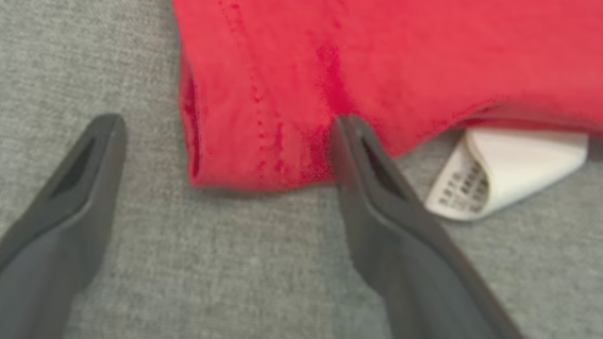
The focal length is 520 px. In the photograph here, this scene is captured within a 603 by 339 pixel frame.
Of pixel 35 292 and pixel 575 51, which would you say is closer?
pixel 35 292

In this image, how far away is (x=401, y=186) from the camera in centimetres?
8.9

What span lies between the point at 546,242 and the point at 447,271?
4.8 cm

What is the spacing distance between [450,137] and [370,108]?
0.019 m

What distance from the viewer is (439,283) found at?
7.6 cm

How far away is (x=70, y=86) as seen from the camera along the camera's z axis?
98mm

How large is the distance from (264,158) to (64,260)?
4.1cm

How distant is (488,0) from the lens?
131 mm

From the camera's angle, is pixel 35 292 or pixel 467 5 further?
pixel 467 5

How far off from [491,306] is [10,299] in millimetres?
62

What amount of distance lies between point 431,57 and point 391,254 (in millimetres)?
54

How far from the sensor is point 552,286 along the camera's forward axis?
11.2 centimetres

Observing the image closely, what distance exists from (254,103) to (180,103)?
15 mm

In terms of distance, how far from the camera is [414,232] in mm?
82

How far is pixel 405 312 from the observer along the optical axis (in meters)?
0.078

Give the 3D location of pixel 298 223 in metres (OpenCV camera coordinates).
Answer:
(-0.001, 0.010, 0.102)

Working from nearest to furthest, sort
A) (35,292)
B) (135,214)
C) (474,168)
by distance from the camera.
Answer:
(35,292)
(135,214)
(474,168)

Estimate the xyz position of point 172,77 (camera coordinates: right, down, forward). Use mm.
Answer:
(-27, -19, 105)

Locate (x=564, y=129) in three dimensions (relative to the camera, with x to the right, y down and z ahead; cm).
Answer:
(5.6, -0.9, 12.2)

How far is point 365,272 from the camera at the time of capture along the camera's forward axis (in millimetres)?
90

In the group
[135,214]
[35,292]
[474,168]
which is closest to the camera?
[35,292]

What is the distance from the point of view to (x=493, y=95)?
0.375ft

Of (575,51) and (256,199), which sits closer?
(256,199)
